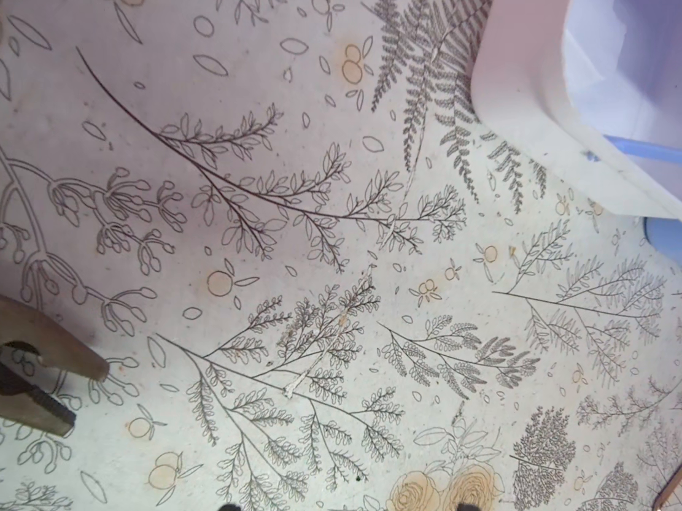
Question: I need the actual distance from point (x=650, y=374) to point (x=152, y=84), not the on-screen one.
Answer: The distance is about 34.7 centimetres.

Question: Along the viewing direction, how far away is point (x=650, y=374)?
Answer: It's about 28.6 centimetres away.

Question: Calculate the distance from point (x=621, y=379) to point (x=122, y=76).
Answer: 32.3 centimetres

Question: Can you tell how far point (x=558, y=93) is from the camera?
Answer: Depth: 14.8 centimetres.

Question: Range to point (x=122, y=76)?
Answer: Somewhere near 13.6 centimetres.

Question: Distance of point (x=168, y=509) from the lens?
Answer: Approximately 14.9 centimetres.

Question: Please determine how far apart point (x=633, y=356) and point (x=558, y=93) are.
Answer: I get 21.4 centimetres.

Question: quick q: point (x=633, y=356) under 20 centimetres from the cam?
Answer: no

